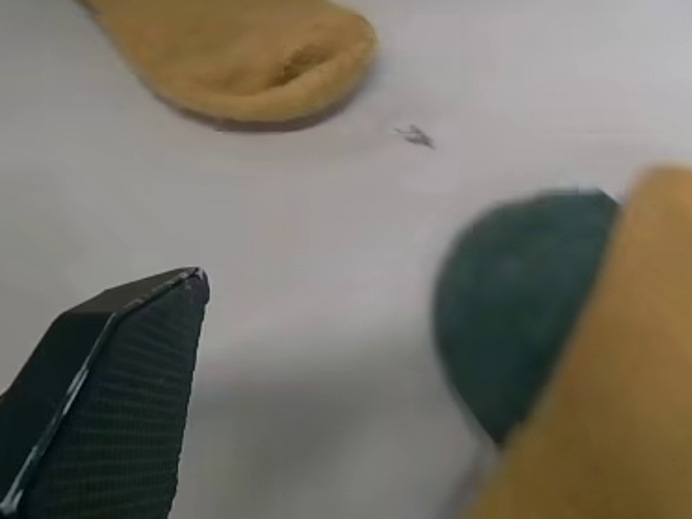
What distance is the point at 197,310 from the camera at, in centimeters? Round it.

10

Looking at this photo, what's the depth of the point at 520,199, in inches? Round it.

9

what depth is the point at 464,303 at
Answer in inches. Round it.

7

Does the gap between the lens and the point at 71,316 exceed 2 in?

Yes

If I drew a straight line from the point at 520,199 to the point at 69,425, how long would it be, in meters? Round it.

0.18

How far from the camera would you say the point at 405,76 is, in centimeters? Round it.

24

